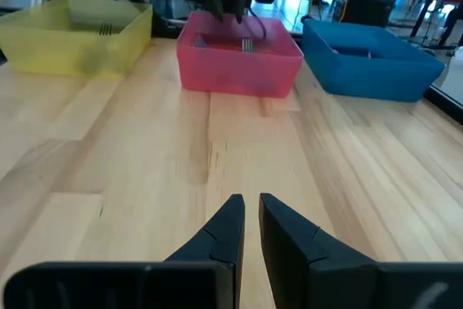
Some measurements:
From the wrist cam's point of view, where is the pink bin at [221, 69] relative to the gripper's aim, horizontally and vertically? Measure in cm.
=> left: 2.0, up: 3.2
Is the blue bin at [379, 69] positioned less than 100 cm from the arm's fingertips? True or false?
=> true
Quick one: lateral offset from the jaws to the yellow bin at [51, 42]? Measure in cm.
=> left: 26.4
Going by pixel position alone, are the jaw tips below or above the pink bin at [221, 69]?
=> below
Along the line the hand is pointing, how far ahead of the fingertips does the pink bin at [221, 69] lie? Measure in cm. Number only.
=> 32.3
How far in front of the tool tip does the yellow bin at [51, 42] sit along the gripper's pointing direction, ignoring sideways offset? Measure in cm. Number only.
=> 33.0
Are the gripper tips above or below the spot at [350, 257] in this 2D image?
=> above
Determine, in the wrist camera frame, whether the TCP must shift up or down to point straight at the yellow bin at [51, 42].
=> up
